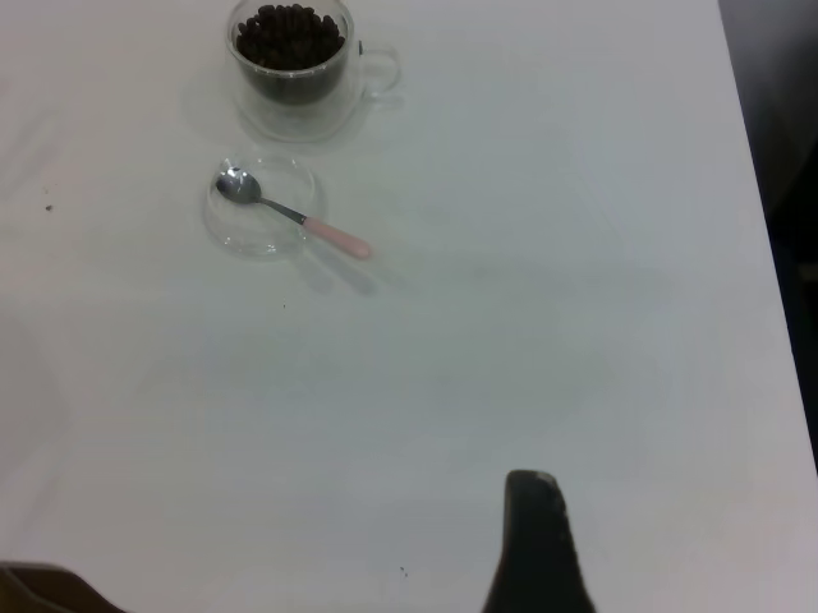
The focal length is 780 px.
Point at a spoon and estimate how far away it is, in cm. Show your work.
Location: (237, 184)
Endpoints: (218, 176), (369, 251)
Span in the image = sqrt((369 - 218)^2 + (251 - 176)^2) = 169 px
Actual span ≈ 12.6 cm
Depth = focal length * actual span / span in the image = 780 * 12.6 / 169 = 58.2 cm
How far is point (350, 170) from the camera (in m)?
0.58
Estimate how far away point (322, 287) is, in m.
0.53
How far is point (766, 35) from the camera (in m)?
0.89
